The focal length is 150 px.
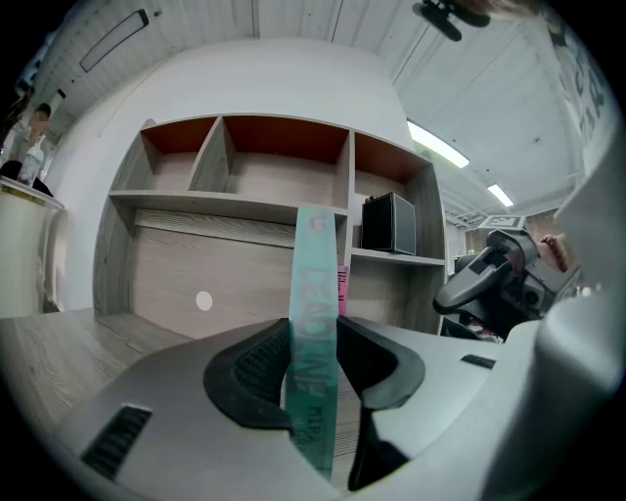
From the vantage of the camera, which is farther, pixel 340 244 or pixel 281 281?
pixel 281 281

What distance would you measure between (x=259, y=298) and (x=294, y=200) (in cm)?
25.7

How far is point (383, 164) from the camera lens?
0.359m

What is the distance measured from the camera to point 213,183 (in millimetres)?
280

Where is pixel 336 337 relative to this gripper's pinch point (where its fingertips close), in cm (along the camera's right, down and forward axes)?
(1.0, 1.0, -1.4)

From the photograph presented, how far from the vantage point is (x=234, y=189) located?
34.5 centimetres

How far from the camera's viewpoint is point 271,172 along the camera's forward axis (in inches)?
14.42

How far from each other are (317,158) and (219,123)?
260 millimetres

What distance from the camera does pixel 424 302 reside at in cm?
30.8

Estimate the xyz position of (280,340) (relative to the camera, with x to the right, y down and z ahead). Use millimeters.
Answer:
(-19, 55, 79)

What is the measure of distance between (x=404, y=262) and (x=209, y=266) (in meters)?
0.448

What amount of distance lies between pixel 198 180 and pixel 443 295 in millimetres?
414

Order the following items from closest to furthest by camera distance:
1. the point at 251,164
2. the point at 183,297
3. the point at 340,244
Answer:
1. the point at 340,244
2. the point at 183,297
3. the point at 251,164

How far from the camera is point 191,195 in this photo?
0.679 feet

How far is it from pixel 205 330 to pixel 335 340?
1.210 feet

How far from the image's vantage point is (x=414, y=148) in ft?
1.541

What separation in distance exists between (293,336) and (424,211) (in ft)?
1.432

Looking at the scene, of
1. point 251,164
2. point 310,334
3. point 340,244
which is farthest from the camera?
point 251,164

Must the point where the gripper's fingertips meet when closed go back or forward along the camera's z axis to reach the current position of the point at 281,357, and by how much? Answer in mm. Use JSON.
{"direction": "back", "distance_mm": 31}

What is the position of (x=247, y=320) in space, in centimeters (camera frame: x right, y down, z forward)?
(-15.0, 17.2, 31.3)

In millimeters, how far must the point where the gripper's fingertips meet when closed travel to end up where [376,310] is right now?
318

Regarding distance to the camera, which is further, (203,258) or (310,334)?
(203,258)

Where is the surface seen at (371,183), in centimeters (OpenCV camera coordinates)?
(17.7, -19.3, 40.5)

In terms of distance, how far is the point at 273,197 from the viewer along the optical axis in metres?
0.359

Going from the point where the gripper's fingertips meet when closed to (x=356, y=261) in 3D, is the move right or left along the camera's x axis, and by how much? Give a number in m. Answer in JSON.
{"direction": "right", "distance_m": 0.105}

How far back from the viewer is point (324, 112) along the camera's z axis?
421 mm
